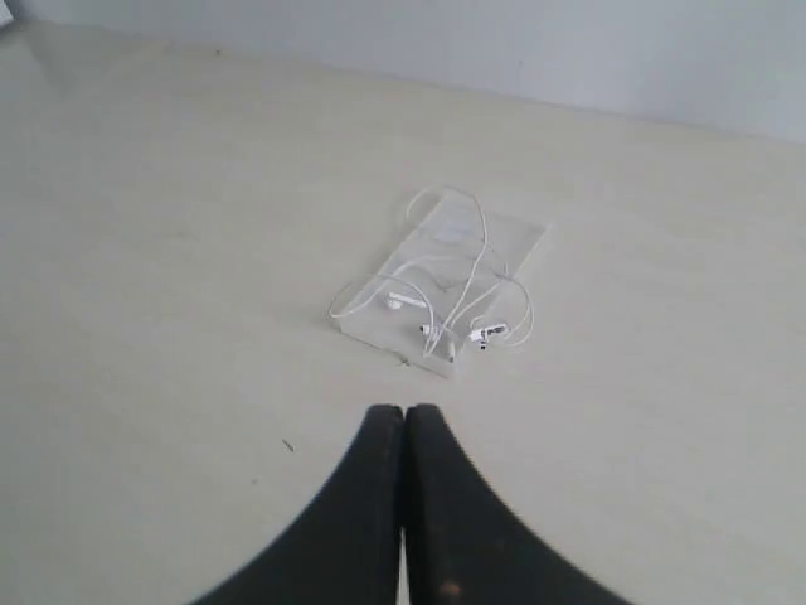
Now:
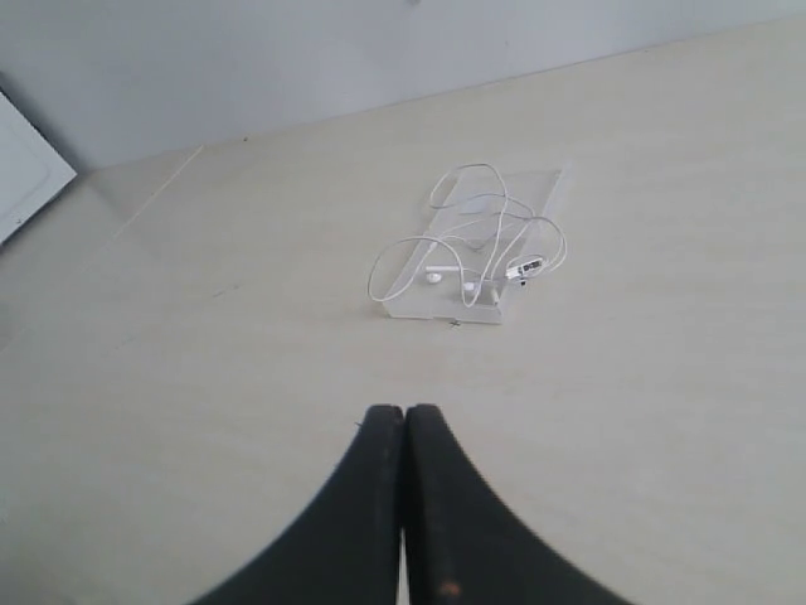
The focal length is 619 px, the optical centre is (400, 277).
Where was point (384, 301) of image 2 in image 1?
[339, 318]
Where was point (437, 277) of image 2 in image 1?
[397, 305]
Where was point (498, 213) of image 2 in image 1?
[473, 258]
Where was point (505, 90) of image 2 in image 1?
[507, 114]
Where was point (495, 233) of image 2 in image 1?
[466, 280]
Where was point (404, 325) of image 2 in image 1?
[354, 348]
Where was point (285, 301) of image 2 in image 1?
[231, 273]
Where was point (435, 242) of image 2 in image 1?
[403, 265]
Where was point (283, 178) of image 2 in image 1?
[254, 121]
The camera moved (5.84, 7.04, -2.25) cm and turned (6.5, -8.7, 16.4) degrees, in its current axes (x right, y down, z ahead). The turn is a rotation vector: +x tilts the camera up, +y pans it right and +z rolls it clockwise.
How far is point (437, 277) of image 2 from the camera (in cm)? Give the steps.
Match in image 1: (397, 305)
Lens distortion: small
With the camera's turn undone = (397, 305) rotated by (-6.5, 8.7, -16.4) degrees = (509, 362)
Parallax in y = 362 - 277 = 85 px
Pixels from centre = 362 - 277 = 85 px
Depth = (focal length * move down - pixels from centre * move ahead) / parallax = (619 * 7.04 - 85 * (-2.25)) / 85 = (4357.76 - (-191.25)) / 85 = 4549.01 / 85 = 53.5 cm
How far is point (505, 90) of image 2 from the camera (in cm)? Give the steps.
Match in image 1: (507, 114)
Lens distortion: small
With the camera's turn undone = (507, 114) rotated by (-6.5, 8.7, -16.4) degrees = (560, 145)
Parallax in x = 560 - 505 = 55 px
Pixels from centre = 560 - 400 = 160 px
Depth = (focal length * move right - pixels from centre * move ahead) / parallax = (619 * 5.84 - 160 * (-2.25)) / 55 = (3614.96 - (-360)) / 55 = 3974.96 / 55 = 72.3 cm
